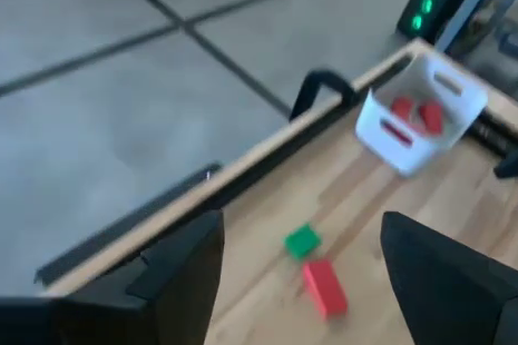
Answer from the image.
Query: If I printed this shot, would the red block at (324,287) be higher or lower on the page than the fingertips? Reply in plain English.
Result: The red block at (324,287) is lower in the shot.
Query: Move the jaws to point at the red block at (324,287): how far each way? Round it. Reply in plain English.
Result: Depth aside, aligning with the red block at (324,287) needs a move of 4 cm to the right and 21 cm down.
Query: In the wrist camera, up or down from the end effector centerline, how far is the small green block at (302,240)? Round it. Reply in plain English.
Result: The up/down offset of the small green block at (302,240) from the tool axis, in the end effector's frame, is 17 cm down.
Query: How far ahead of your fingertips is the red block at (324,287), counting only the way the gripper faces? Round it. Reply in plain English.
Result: For the fingertips to be even with the red block at (324,287), the arm must advance 24 cm.
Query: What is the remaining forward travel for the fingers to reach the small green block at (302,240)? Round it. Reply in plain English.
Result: Moving straight along its axis, the tool tip reaches the level of the small green block at (302,240) after 28 cm.
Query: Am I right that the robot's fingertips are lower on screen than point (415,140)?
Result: Yes.
